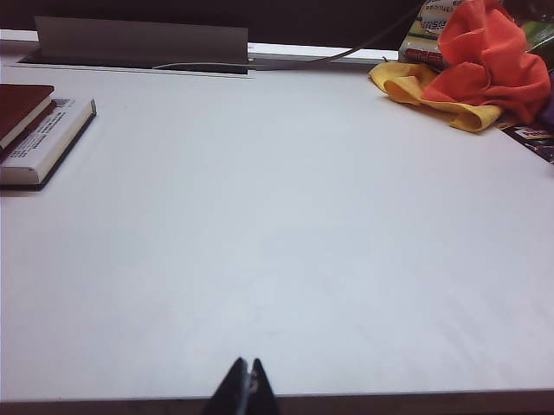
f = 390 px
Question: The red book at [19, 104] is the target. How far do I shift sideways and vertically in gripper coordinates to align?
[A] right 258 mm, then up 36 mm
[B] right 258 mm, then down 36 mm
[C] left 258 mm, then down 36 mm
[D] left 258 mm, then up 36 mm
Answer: C

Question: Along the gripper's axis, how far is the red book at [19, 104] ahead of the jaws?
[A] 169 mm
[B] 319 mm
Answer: B

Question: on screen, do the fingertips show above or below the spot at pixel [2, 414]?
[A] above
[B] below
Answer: A

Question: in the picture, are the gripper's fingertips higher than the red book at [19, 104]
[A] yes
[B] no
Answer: B

